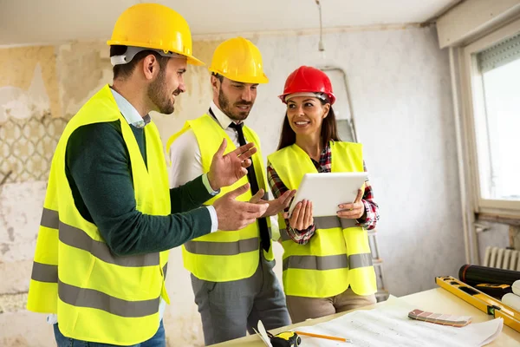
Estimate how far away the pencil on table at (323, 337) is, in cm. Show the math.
Edges: (295, 332), (350, 340)
Actual span ~ 17.4 cm
Span in pixels = sqrt((350 - 295)**2 + (340 - 332)**2) = 56 px
Focal length ~ 420 px
Depth = focal length * actual span / span in pixels = 420 * 17.4 / 56 = 130.5 cm
